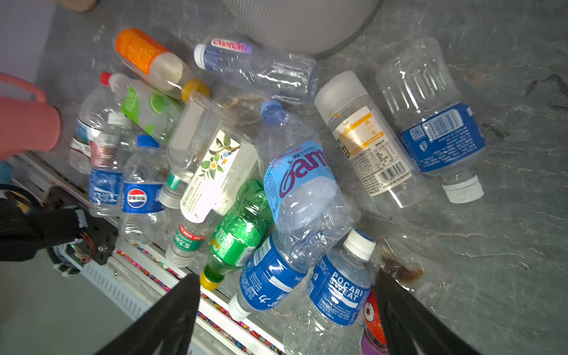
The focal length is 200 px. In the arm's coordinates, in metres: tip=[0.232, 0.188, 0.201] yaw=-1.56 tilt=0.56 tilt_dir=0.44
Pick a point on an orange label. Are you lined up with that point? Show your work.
Orange label: at (137, 46)
Where the gripper would land: (310, 232)
Error right in the image ≈ -0.263 m
Error up in the image ≈ 0.233 m
Image right, in the arm's axes = (cos(yaw), sin(yaw)) = (cos(-1.56), sin(-1.56)) = (0.011, -1.000)
Image up, in the arm's axes = (-sin(yaw), cos(yaw)) = (1.000, 0.011)
Move = error right × image right + error up × image up = -0.263 × (0.011, -1.000) + 0.233 × (1.000, 0.011) = (0.230, 0.266) m
Goal = tip + move = (0.232, 0.188) + (0.230, 0.266) = (0.462, 0.454) m
Length of the move = √(0.230² + 0.266²) = 0.352 m
Lined up (within 0.02 m)? 0.352 ≥ 0.02, so no
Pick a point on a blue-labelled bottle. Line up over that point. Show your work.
Blue-labelled bottle: at (442, 139)
Where the gripper would land: (310, 232)
Error right in the image ≈ 0.124 m
Error up in the image ≈ 0.081 m
Image right, in the arm's axes = (cos(yaw), sin(yaw)) = (cos(-1.56), sin(-1.56)) = (0.011, -1.000)
Image up, in the arm's axes = (-sin(yaw), cos(yaw)) = (1.000, 0.011)
Move = error right × image right + error up × image up = 0.124 × (0.011, -1.000) + 0.081 × (1.000, 0.011) = (0.082, -0.123) m
Goal = tip + move = (0.232, 0.188) + (0.082, -0.123) = (0.314, 0.065) m
Length of the move = √(0.082² + (-0.123)²) = 0.148 m
Lined up before the move (within 0.02 m)? 0.148 ≥ 0.02, so no
